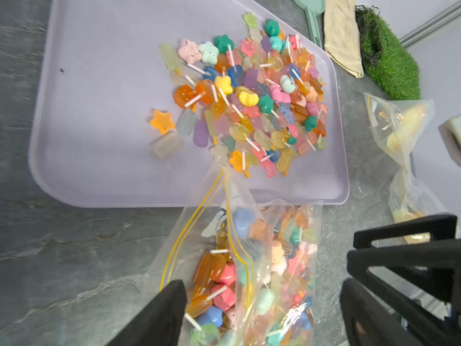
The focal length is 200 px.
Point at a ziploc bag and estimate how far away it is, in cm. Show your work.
Pixel: (229, 272)
Edges: (161, 247), (262, 283)
Apparent size = √((262 - 161)² + (283 - 247)²) = 107 px
True size ≈ 9.9 cm
Distance = focal length × true size / apparent size = 200 × 9.9 / 107 = 18.5 cm
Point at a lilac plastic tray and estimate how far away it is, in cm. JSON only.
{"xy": [95, 165], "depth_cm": 16.0}
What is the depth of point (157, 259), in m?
0.176
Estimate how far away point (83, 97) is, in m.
0.162
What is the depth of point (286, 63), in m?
0.300
